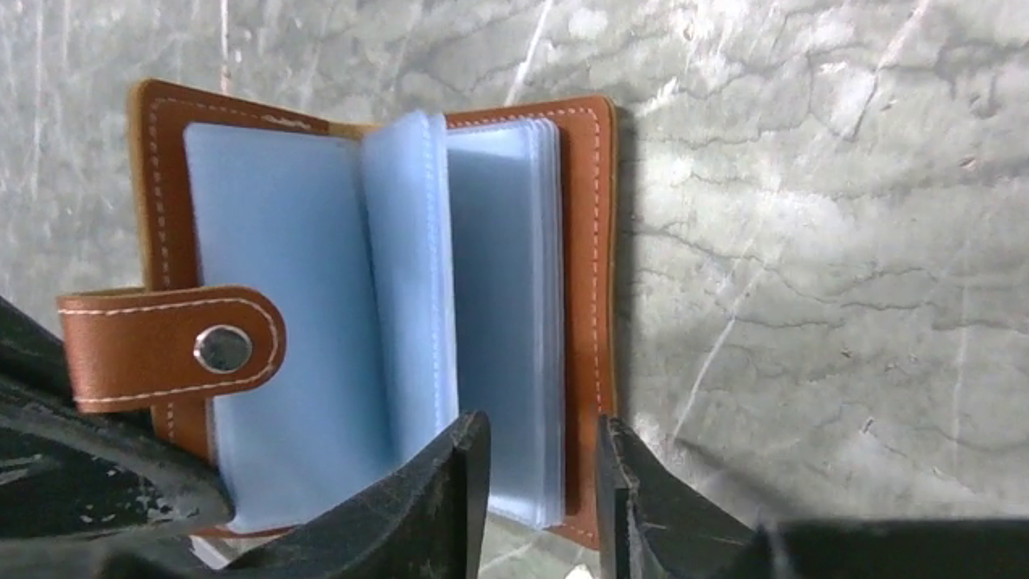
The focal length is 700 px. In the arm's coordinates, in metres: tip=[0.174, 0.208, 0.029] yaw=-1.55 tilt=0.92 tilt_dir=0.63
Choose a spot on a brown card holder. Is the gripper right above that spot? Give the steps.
Brown card holder: pixel (130, 330)
Where the gripper would land: (575, 420)
Offset right in the picture ≈ -0.049 m
Offset up in the picture ≈ 0.024 m
Picture right, in the arm's axes = (cos(yaw), sin(yaw)) = (cos(-1.55), sin(-1.55)) = (0.021, -1.000)
Picture up, in the arm's axes = (-sin(yaw), cos(yaw)) = (1.000, 0.021)
Move = offset right × picture right + offset up × picture up = -0.049 × (0.021, -1.000) + 0.024 × (1.000, 0.021) = (0.023, 0.050) m
Goal = tip + move = (0.174, 0.208) + (0.023, 0.050) = (0.197, 0.258) m
Length of the move = √(0.023² + 0.050²) = 0.055 m
Lined up (within 0.02 m)? 0.055 ≥ 0.02, so no
